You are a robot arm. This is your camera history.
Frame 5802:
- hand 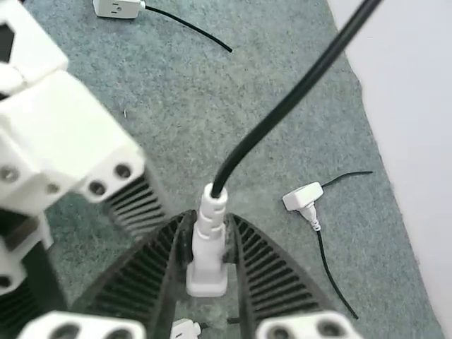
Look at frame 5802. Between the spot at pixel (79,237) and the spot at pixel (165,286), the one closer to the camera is the spot at pixel (165,286).
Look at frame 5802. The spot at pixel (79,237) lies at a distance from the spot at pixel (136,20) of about 26.9cm.
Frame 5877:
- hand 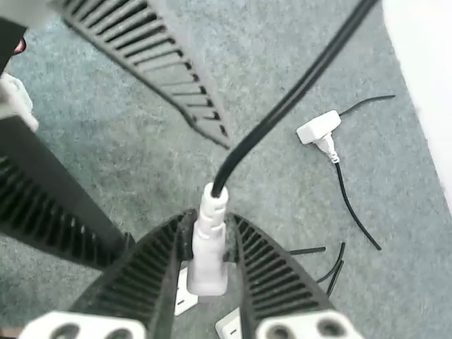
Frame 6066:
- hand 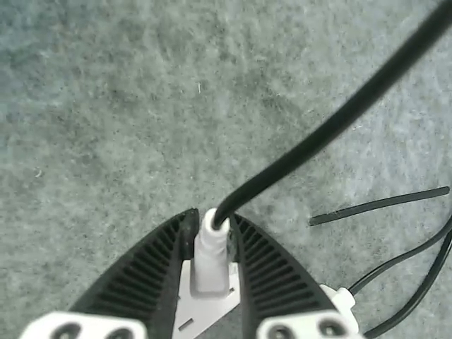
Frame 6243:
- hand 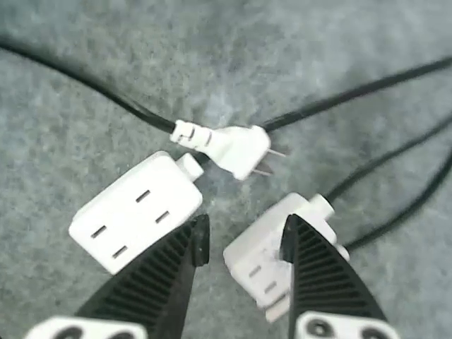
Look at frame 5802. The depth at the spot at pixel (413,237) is 49.3cm.
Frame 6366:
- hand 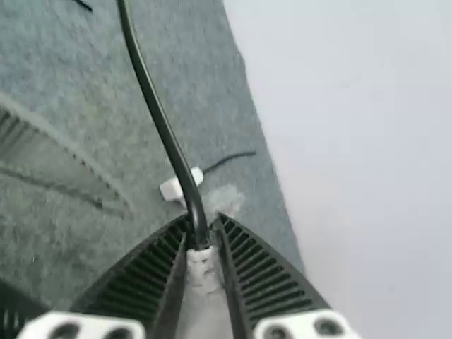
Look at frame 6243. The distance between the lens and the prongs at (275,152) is 15.5cm.
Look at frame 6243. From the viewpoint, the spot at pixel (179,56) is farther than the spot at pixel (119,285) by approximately 4.6cm.
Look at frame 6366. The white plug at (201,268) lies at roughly 11.2cm from the camera.
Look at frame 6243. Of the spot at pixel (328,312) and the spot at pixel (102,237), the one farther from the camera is the spot at pixel (102,237).
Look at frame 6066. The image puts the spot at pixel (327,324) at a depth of 7.5cm.
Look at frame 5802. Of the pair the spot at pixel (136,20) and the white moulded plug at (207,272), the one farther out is the spot at pixel (136,20).
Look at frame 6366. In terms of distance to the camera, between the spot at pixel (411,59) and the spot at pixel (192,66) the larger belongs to the spot at pixel (192,66).
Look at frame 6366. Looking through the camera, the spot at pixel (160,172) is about 38.4cm away.
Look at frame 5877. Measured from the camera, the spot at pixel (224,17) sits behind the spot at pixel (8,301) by 12.2cm.
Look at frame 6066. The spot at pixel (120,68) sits 13.9cm from the camera.
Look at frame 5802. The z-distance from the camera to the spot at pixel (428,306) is 47.0cm.
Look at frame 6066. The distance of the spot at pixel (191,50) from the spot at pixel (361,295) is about 16.5cm.
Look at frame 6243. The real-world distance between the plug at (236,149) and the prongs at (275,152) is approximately 2.5cm.
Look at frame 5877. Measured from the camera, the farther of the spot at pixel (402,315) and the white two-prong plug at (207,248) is the spot at pixel (402,315).
